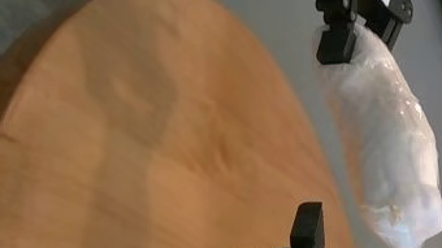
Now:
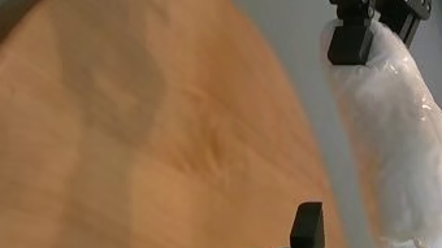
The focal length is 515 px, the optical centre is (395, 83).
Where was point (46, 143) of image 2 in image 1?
[75, 141]
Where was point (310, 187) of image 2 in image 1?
[316, 192]
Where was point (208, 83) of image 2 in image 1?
[216, 93]
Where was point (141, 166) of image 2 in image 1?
[157, 165]
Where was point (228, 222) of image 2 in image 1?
[238, 219]
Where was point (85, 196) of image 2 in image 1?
[109, 188]
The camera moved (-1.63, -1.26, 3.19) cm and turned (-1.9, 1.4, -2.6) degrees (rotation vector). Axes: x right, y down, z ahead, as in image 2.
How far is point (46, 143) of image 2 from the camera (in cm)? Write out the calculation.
Same point in image 1: (75, 141)
Lens distortion: too large to triangulate
Estimated depth ≈ 21.8 cm
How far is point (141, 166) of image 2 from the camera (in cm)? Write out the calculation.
Same point in image 1: (157, 165)
Lens distortion: small
Without the rotation = (157, 165) rotated by (1.9, -1.4, 2.6) degrees = (140, 137)
Parallax in y = 137 - 166 = -29 px
Pixels from centre = 137 - 83 = 54 px
Depth = (focal length * move down - pixels from centre * move ahead) / parallax = (515 * (-1.26) - 54 * 3.19) / (-29) = (-648.9 - 172.26) / (-29) = -821.16 / (-29) = 28.3 cm
